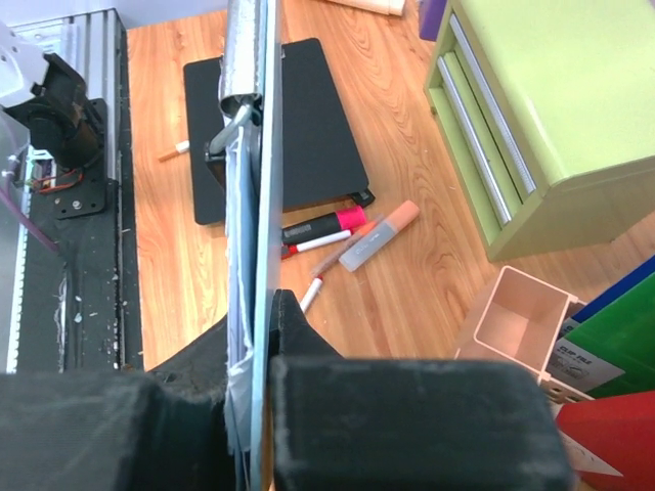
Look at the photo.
[INFO] the point at (214,421) camera distance: 55 millimetres
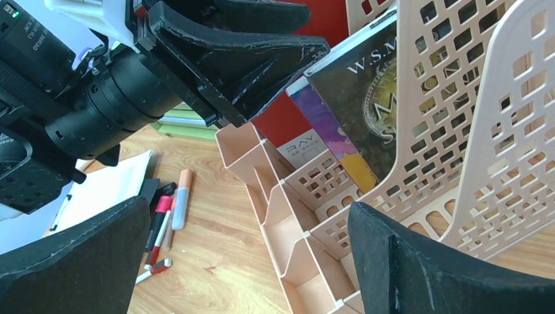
[INFO] the point at (81,191) camera distance: 861 millimetres
